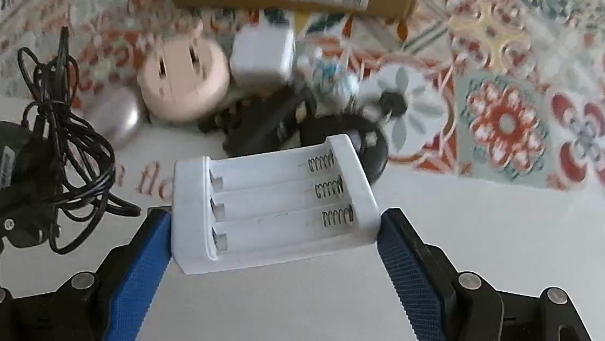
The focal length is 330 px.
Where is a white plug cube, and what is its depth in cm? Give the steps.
Location: (262, 60)
Opposite edges: (231, 54), (294, 57)
Size in the image = sqrt((294 - 231)^2 + (57 - 54)^2) = 63 px
Real size ≈ 4.7 cm
Depth = focal length * real size / size in the image = 330 * 4.7 / 63 = 24.6 cm
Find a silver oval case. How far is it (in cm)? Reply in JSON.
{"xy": [116, 119], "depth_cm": 23.5}
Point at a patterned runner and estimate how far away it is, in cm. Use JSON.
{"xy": [540, 100], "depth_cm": 22.0}
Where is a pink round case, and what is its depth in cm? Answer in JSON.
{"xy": [183, 79], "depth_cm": 23.2}
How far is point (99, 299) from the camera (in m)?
0.064
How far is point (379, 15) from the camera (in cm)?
27.3
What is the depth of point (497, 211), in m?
0.188
